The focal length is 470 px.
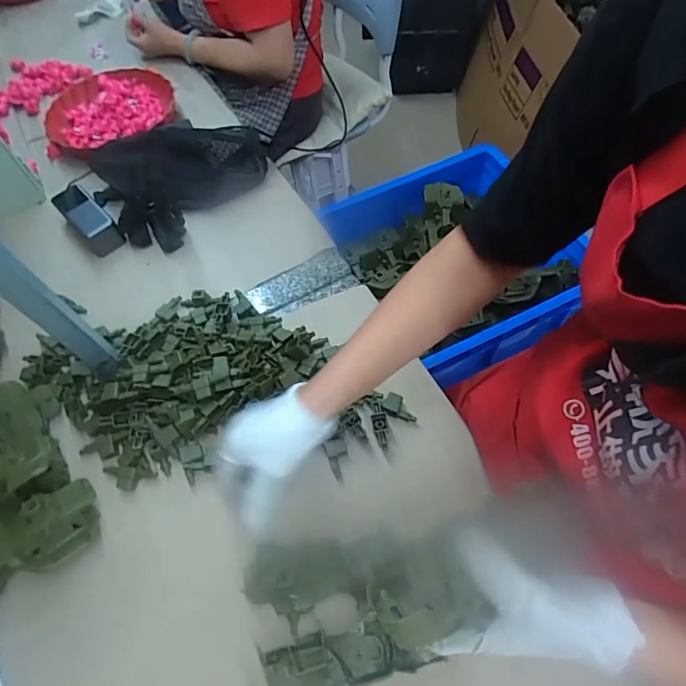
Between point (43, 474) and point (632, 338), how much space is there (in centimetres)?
59.5

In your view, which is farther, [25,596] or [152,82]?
[152,82]

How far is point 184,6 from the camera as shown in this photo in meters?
1.011

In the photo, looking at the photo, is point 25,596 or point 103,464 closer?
point 25,596

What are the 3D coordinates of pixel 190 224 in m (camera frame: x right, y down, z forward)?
(-0.253, -0.197, 0.788)

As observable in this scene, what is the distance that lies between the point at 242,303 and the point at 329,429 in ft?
1.114

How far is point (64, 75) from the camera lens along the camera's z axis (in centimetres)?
102.5

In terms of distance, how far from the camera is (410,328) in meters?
0.401

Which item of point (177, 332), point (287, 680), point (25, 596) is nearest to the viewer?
point (287, 680)

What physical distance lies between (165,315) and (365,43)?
1663 mm

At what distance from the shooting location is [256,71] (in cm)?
101.6

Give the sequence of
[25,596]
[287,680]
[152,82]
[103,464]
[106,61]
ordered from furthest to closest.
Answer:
[106,61]
[152,82]
[103,464]
[25,596]
[287,680]

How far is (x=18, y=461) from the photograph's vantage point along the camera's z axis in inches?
21.47

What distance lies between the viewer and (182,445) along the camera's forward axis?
602 millimetres

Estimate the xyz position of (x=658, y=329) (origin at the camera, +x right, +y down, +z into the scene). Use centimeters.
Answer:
(14.8, -0.7, 22.0)

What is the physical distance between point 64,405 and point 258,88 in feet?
2.670

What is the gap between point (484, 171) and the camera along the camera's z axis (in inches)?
38.86

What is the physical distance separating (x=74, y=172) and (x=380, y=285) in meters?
0.606

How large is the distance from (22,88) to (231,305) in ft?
2.485

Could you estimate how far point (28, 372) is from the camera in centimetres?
65.9

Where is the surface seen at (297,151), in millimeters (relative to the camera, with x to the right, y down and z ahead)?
(-110, -471, 1159)

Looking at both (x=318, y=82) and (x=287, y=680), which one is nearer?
(x=287, y=680)

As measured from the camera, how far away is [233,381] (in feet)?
1.988
